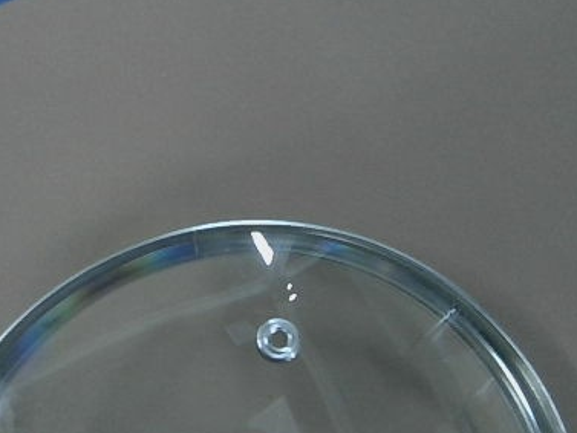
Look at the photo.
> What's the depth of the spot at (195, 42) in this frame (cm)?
~22.7 centimeters
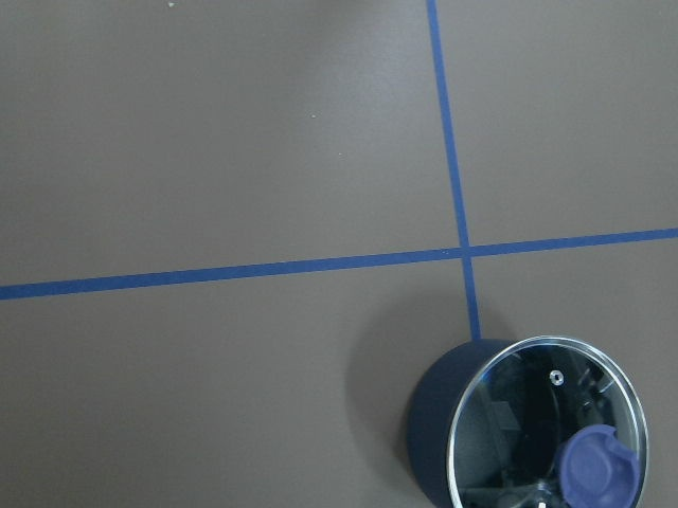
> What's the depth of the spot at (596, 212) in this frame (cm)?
~51.0 centimeters
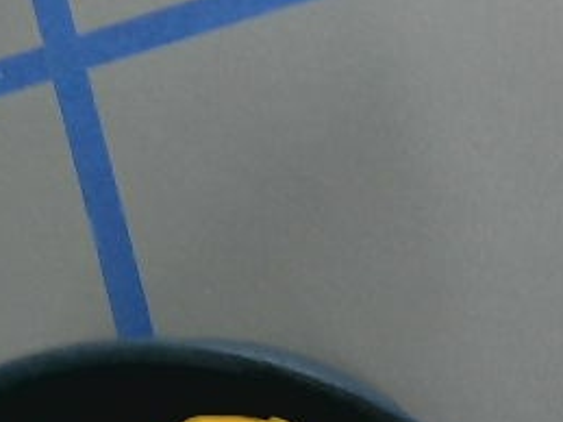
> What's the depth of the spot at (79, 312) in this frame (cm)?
~27.4 centimeters
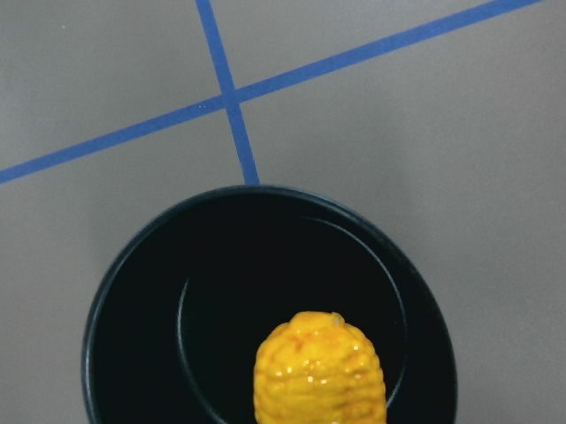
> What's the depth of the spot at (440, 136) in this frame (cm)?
~25.9 centimeters
